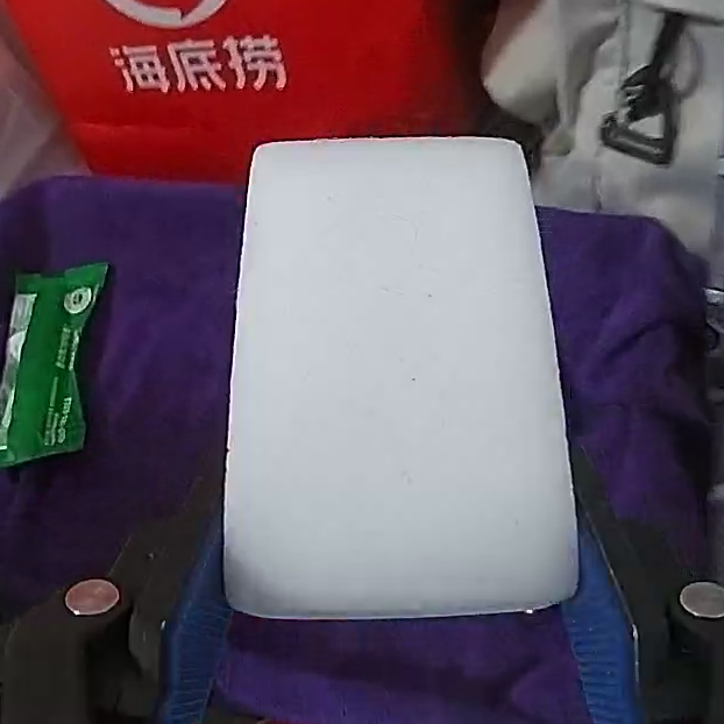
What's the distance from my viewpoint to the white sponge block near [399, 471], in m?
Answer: roughly 0.103 m
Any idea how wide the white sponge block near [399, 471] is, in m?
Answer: roughly 0.053 m
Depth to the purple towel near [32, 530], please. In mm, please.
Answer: roughly 252 mm
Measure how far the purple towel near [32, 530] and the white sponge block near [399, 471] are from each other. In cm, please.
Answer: roughly 22.4 cm
